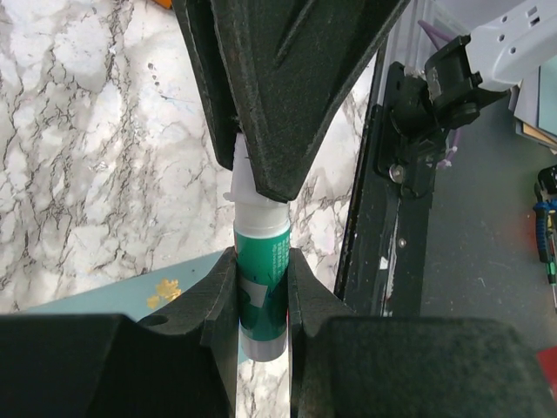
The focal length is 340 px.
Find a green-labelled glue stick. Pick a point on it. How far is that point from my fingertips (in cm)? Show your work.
Where the fingertips would meet: pixel (265, 256), depth ≈ 14.9 cm
Green-labelled glue stick: pixel (262, 222), depth ≈ 10.8 cm
Ahead = object depth - fingertip depth = 10.8 - 14.9 = -4.1 cm
Right of the fingertips ≈ 0.1 cm
Down from the fingertips ≈ -1.6 cm
Total distance = √(ahead² + right² + down²) = √((-4.1)² + 0.1² + (-1.6)²) = 4.4 cm
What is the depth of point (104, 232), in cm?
30.3
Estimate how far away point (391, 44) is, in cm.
54.5
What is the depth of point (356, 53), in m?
0.097
